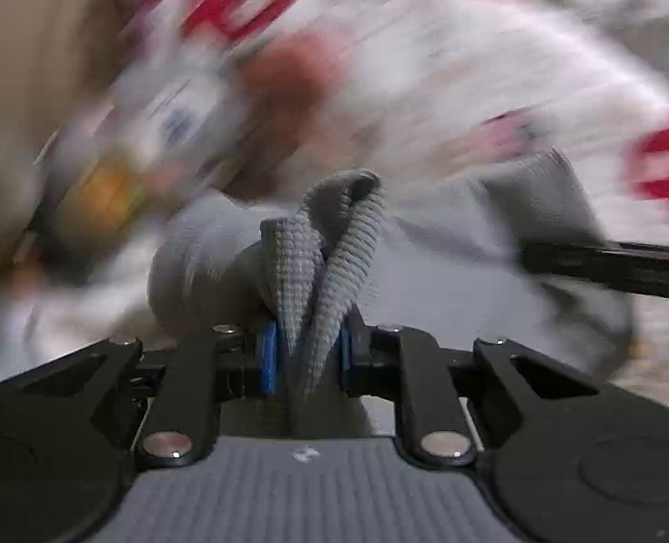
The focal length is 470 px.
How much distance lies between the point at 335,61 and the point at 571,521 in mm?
524

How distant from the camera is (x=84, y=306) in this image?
1.620ft

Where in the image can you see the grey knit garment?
(330, 243)

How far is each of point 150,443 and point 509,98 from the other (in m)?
0.553

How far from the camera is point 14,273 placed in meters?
0.479

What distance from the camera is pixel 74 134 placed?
18.86 inches

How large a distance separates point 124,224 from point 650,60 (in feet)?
2.350

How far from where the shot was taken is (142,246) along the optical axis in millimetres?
534

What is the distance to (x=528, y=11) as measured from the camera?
0.504m

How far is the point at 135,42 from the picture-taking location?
586 millimetres

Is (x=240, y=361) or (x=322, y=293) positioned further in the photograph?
(x=322, y=293)

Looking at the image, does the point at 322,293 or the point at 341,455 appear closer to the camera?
the point at 341,455

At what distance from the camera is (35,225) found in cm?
48.2

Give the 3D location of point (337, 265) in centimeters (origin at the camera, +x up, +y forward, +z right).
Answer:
(0.2, 13.0, 0.1)

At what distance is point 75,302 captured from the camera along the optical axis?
496 millimetres

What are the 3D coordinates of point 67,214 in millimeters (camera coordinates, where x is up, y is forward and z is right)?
(57, 469, -297)

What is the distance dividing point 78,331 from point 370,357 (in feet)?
1.511
